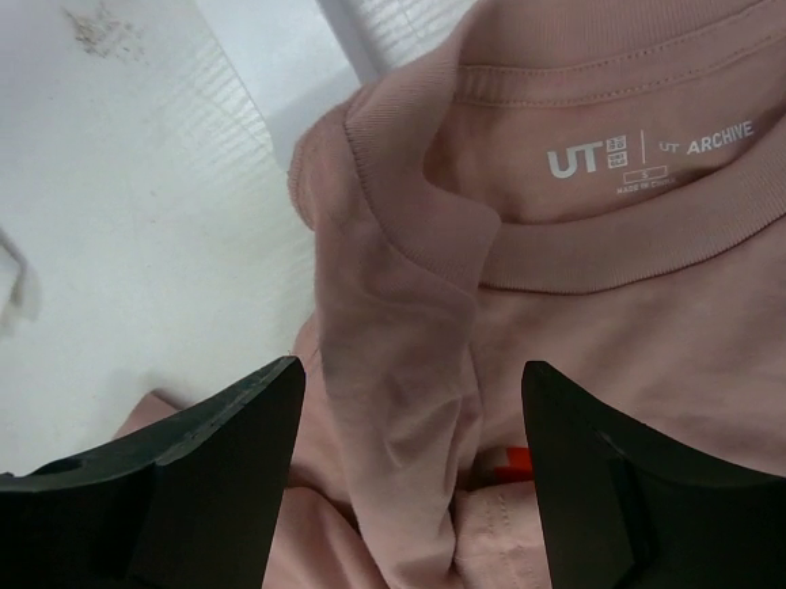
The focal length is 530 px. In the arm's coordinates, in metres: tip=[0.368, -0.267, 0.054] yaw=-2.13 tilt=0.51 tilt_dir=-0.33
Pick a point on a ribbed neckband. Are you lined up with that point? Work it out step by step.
Ribbed neckband: at (638, 234)
Going straight down, the gripper lands at: (409, 369)
Error right in the picture: about 0.063 m
Error up in the picture: about 0.035 m
Picture right, in the arm's axes = (cos(yaw), sin(yaw)) = (cos(-2.13), sin(-2.13)) = (-0.531, -0.848)
Picture up, in the arm's axes = (-sin(yaw), cos(yaw)) = (0.848, -0.531)
Move = error right * picture right + error up * picture up = 0.063 * (-0.531, -0.848) + 0.035 * (0.848, -0.531) = (-0.004, -0.072) m
New position = tip + move = (0.368, -0.267) + (-0.004, -0.072) = (0.364, -0.339) m
Distance to move = sqrt((-0.004)^2 + (-0.072)^2) = 0.072 m
Lined up (within 0.02 m)? 0.072 >= 0.02, so no
